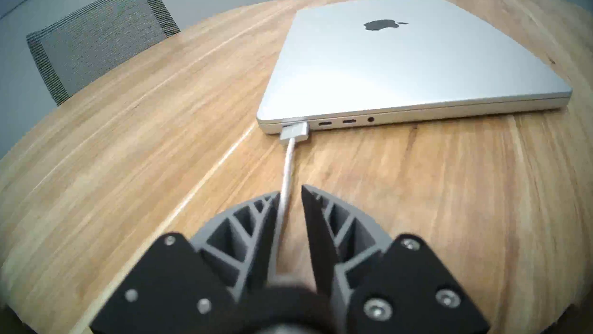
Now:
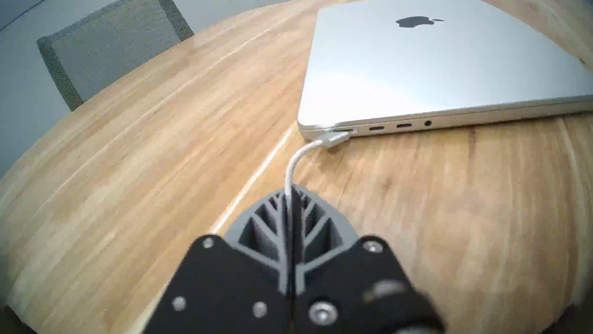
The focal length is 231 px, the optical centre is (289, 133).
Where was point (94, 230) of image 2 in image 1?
[74, 213]
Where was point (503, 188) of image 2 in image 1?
[436, 178]
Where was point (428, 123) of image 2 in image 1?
[371, 119]
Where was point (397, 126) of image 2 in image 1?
[343, 121]
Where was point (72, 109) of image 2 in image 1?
[58, 104]
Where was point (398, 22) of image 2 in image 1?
[365, 25]
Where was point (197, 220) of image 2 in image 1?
[162, 203]
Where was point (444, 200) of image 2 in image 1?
[376, 187]
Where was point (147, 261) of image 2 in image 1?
[117, 239]
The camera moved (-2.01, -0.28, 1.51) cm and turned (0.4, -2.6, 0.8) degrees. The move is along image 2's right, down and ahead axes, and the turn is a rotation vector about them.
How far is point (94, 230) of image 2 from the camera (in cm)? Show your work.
Match in image 1: (74, 213)
Lens distortion: too large to triangulate
Estimated depth ≈ 13.4 cm
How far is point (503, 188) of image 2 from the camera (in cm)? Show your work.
Match in image 1: (436, 178)
Lens distortion: too large to triangulate
Estimated depth ≈ 8.9 cm
